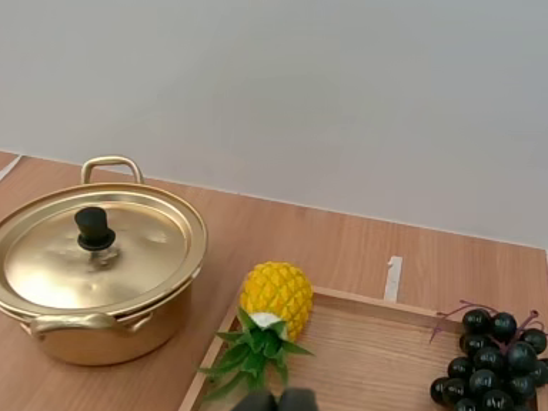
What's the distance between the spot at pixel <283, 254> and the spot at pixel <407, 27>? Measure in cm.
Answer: 24.1 centimeters
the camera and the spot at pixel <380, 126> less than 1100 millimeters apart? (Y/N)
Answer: Y
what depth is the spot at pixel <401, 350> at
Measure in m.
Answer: 0.447 meters
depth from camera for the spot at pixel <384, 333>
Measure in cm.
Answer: 46.2 centimeters
